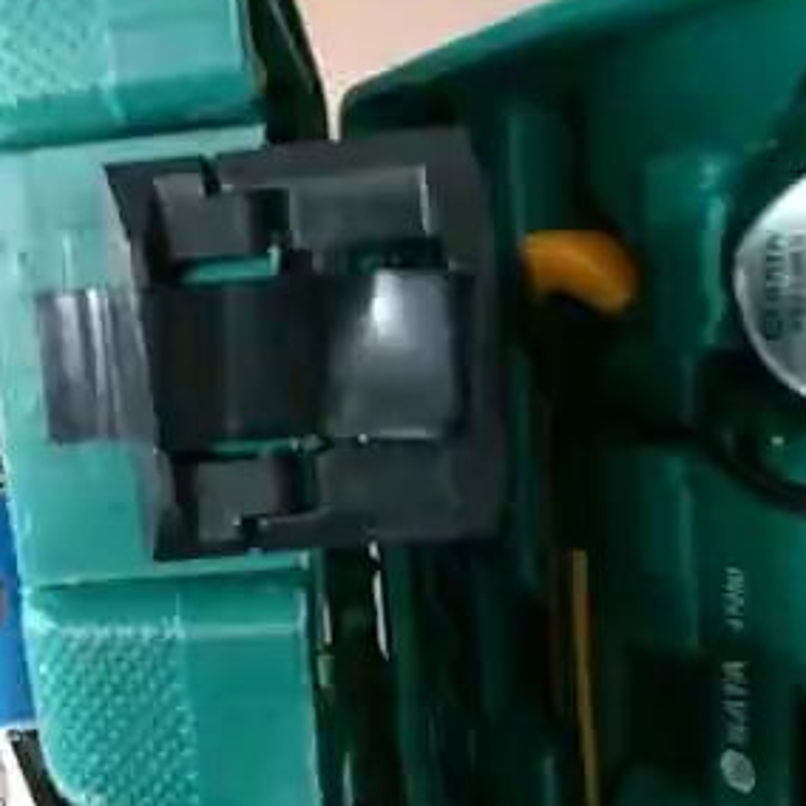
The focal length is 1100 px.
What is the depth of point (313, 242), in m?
0.112
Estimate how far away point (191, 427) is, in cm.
11.3
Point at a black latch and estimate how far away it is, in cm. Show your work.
Pixel: (299, 344)
Opposite edges: (43, 362), (499, 331)
Size in pixels = √((499 − 43)² + (362 − 331)²) = 457 px
Physical size ≈ 4.8 cm
Distance from the camera = focal length × physical size ÷ size in pixels = 1100 × 4.8 ÷ 457 = 11.6 cm
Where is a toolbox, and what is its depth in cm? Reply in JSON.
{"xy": [557, 483], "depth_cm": 29.3}
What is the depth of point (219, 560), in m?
0.128
